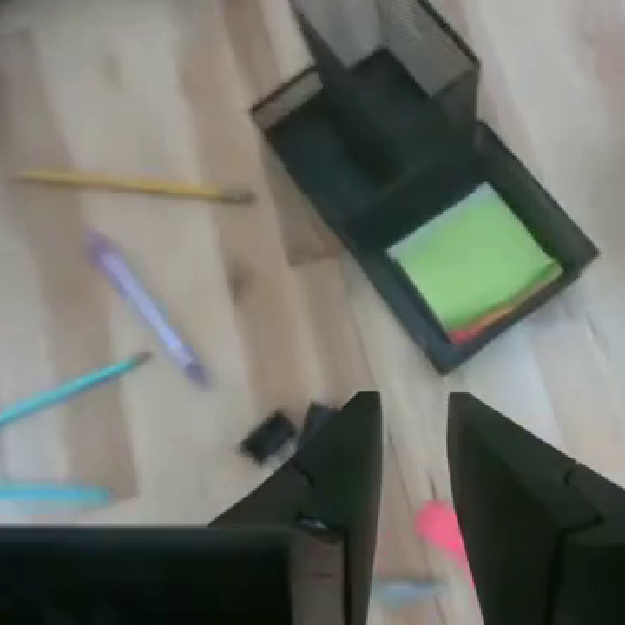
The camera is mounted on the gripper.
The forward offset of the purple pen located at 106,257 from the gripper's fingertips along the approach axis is 0.28 m.
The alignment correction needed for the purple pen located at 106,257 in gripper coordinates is 0.19 m to the left and 0.04 m down.
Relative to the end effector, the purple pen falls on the left.
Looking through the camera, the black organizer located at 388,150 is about 0.33 m away.
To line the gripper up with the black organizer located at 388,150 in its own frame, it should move 0.01 m to the right and 0.03 m up.
